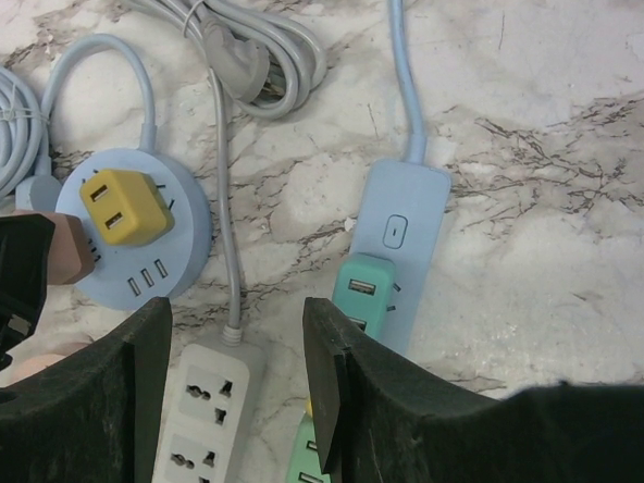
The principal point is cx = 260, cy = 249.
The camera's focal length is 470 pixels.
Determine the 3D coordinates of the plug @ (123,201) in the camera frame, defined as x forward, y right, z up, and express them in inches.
[10.3, -3.0, 1.0]
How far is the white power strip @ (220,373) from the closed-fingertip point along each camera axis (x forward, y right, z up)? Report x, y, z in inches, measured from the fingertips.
[5.7, -0.7, -2.3]
